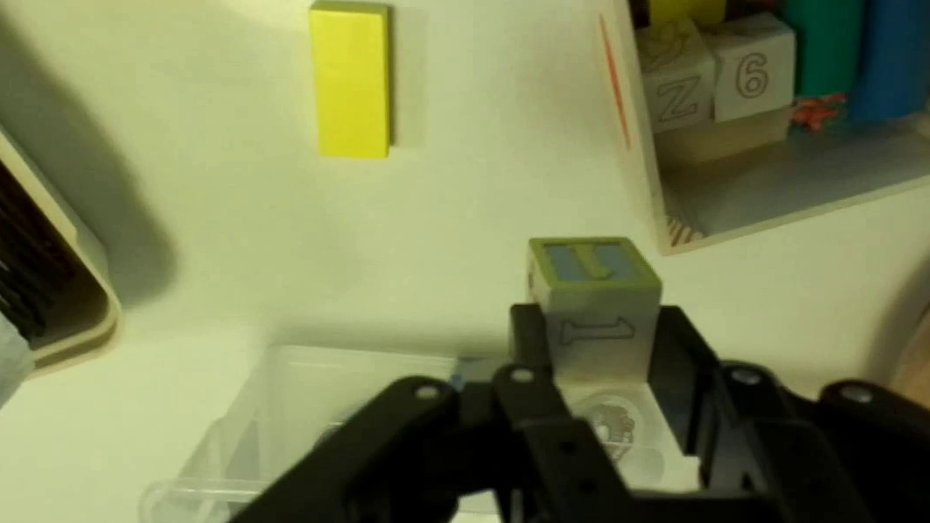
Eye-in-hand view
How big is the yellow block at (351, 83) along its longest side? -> About 6.1 cm.
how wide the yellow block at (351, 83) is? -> About 3.1 cm.
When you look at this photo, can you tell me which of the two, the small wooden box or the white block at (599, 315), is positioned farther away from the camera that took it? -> The small wooden box.
